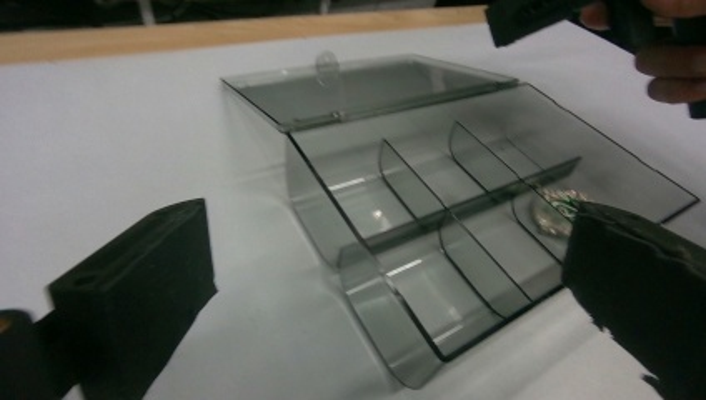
the camera and the box at column 433, row 250 less than 7.9 centimeters apart? Yes or no? no
I want to know how far the spot at column 591, row 84 is from the camera. Measure in cm. Just the number. 37.4
Order the spot at column 402, row 305 and the spot at column 528, row 139 by distance to the camera: which is closest? spot at column 402, row 305
what depth is the spot at column 368, row 130 at
Measure in cm. Just the number. 20.1
